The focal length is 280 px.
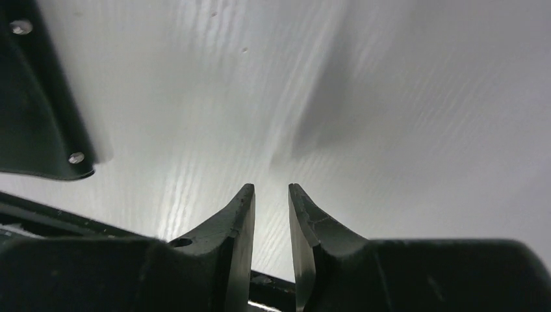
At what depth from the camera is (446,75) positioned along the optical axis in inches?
5.18

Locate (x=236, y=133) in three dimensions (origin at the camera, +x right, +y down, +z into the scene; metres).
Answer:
(-0.022, -0.014, 0.162)

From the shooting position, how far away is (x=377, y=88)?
139 millimetres

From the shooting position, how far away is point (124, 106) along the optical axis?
0.16 metres

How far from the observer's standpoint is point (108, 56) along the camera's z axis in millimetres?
147

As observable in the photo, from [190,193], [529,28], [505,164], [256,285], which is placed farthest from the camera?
[256,285]

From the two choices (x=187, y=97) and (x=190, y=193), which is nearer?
(x=187, y=97)

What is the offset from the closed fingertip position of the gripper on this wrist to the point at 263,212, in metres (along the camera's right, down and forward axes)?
(-0.006, 0.021, 0.042)

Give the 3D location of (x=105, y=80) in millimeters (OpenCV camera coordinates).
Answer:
(-93, -42, 154)

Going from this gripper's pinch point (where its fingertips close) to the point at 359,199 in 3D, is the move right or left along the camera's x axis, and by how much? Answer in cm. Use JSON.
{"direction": "right", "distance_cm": 5.5}

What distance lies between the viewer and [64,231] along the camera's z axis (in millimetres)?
231

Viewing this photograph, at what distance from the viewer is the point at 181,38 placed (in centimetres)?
13.8

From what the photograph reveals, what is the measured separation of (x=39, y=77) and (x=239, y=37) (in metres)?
0.10

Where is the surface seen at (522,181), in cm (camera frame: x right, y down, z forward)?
(13.9, 1.4, 15.5)

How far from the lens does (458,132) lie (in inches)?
5.72

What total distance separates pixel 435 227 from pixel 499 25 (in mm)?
119

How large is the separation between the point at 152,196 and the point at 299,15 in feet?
0.49

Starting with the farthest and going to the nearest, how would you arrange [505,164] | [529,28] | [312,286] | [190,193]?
[190,193] → [505,164] → [529,28] → [312,286]

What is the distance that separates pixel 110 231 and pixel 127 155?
82 millimetres

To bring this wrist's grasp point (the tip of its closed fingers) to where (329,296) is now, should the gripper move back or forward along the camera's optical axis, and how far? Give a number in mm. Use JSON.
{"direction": "back", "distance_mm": 93}

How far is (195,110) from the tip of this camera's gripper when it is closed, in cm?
6.1

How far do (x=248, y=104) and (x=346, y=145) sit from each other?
0.193 feet

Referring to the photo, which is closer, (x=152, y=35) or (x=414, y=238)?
(x=152, y=35)

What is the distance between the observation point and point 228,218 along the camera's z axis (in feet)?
0.31

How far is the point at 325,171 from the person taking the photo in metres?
0.17

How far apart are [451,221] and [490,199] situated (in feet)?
0.08

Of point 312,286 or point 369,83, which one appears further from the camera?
point 369,83
